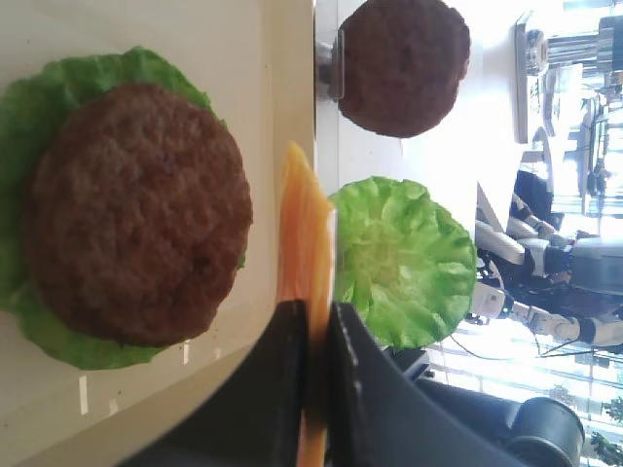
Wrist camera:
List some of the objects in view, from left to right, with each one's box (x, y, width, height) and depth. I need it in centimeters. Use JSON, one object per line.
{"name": "green lettuce leaf", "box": [0, 47, 210, 323], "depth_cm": 14.9}
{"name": "brown burger patty", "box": [22, 84, 230, 261], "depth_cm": 15.9}
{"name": "green lettuce leaf", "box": [331, 177, 145, 170], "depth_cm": 32.0}
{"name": "brown burger patty", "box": [339, 0, 131, 137], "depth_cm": 29.5}
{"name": "black cylinder", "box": [507, 397, 78, 70], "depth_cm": 41.6}

